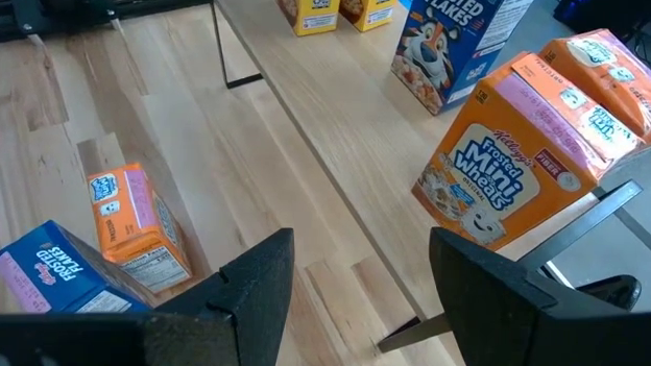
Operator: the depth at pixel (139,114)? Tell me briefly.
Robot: It's 45.7 cm away.
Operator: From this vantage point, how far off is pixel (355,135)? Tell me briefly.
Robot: Somewhere near 29.1 cm.
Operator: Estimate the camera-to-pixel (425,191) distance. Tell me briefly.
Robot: 24.6 cm from the camera.
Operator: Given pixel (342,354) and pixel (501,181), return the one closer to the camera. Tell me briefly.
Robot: Pixel (501,181) is nearer the lens.
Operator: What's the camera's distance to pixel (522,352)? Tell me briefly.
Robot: I'd say 6.1 cm.
